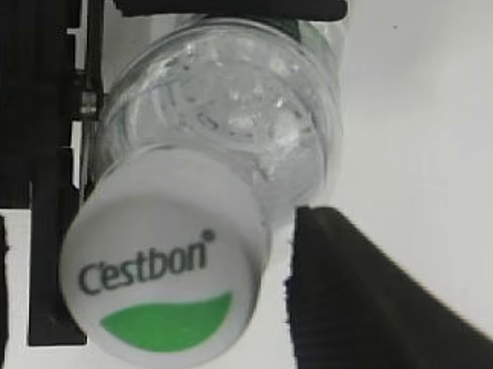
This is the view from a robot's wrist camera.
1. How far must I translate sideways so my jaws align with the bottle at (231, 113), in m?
Roughly 0.018 m to the right for the bottle at (231, 113).
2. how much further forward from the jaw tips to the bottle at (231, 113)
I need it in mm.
About 47 mm, forward only.
